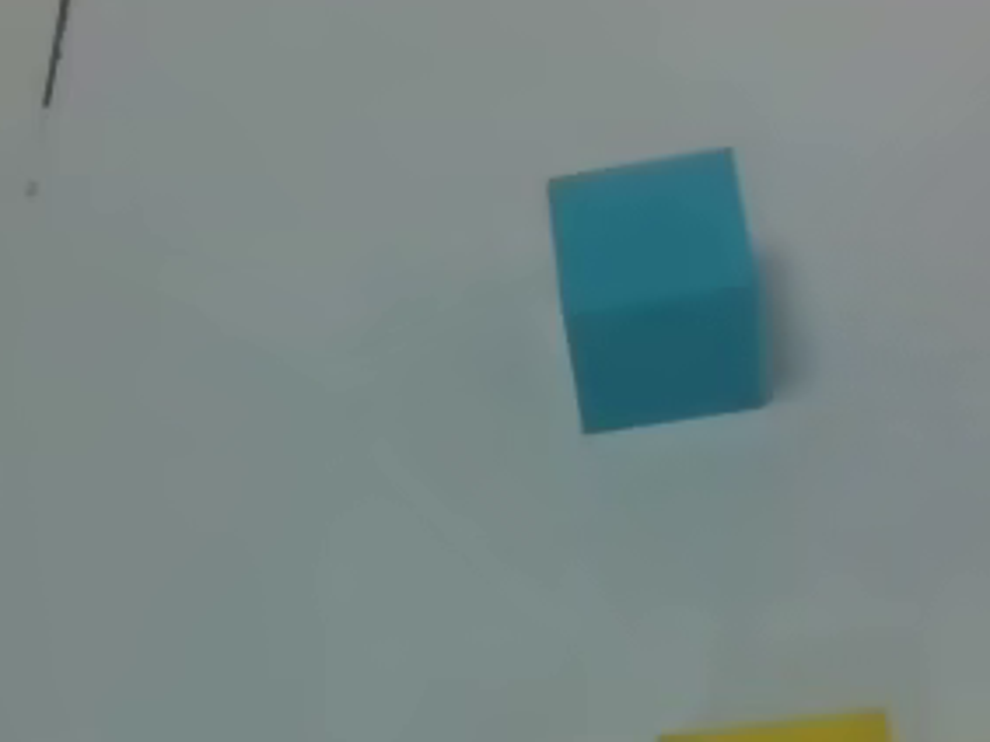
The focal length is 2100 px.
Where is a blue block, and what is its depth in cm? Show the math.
Pixel: (655, 246)
Opposite edges: (639, 167), (681, 419)
Size in pixels = √((681 − 639)² + (419 − 167)²) = 255 px
Real size ≈ 5.4 cm
Depth = focal length × real size ÷ size in pixels = 2100 × 5.4 ÷ 255 = 44.5 cm
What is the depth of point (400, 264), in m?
0.502
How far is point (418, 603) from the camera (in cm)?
44.1
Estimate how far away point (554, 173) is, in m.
0.510
